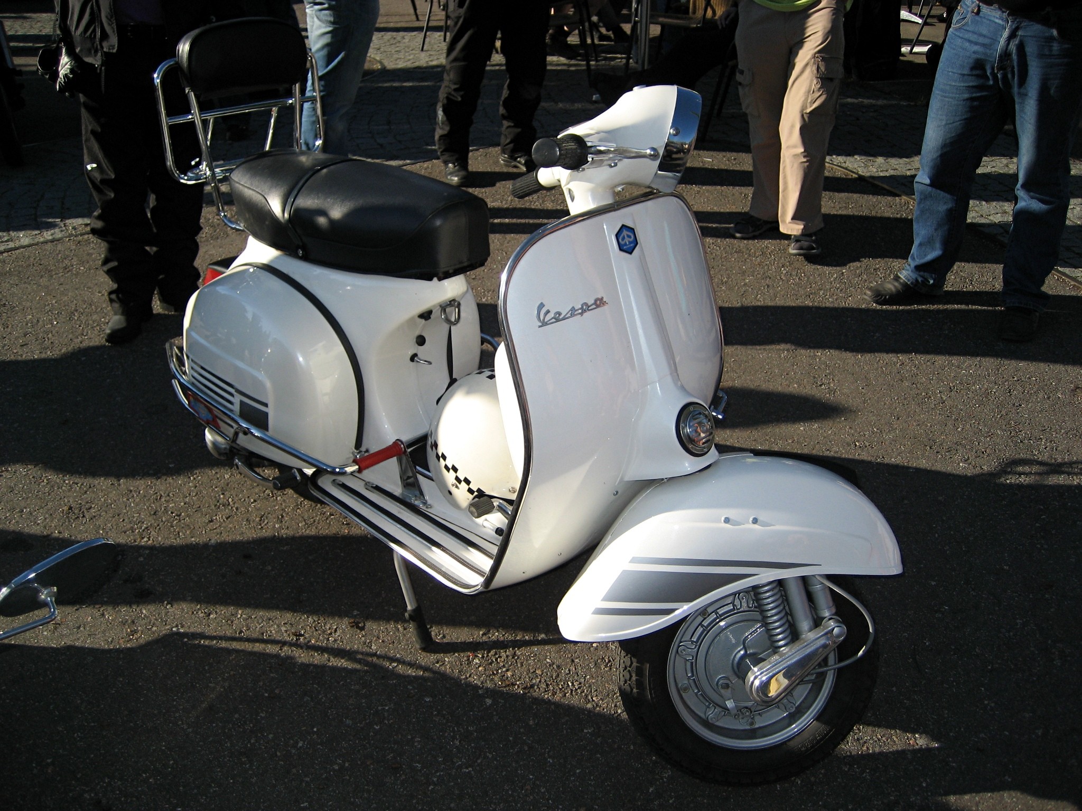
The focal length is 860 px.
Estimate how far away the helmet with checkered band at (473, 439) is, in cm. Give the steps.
Edge pixels: (480, 370), (511, 500)
Actual span: about 35.1 cm
Span in pixels = sqrt((511 - 480)^2 + (500 - 370)^2) = 134 px
Distance from the camera = focal length * actual span / span in pixels = 860 * 35.1 / 134 = 225.3 cm
